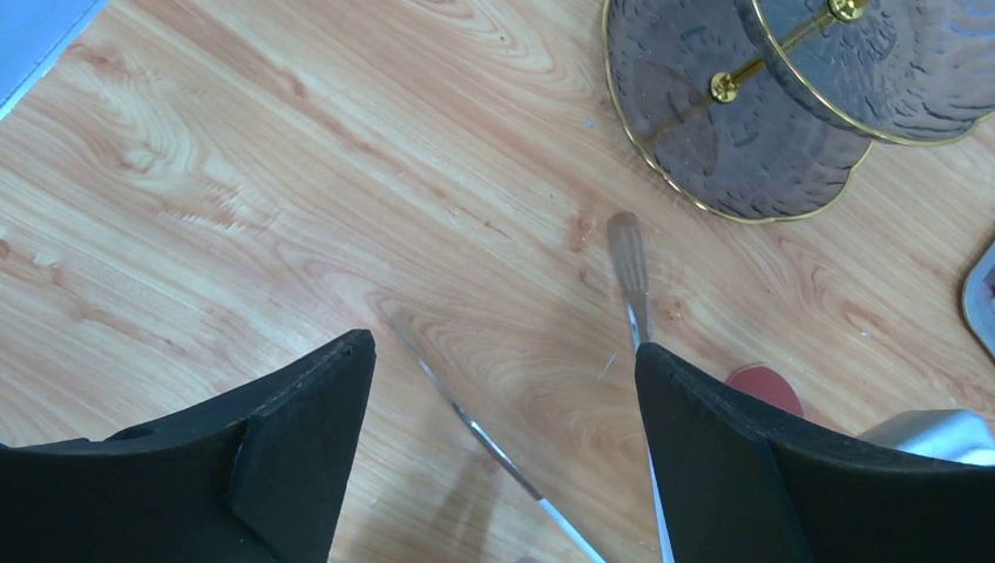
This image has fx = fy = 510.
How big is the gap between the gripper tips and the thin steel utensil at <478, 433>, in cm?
19.9
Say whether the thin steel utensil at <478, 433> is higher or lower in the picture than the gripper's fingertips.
lower
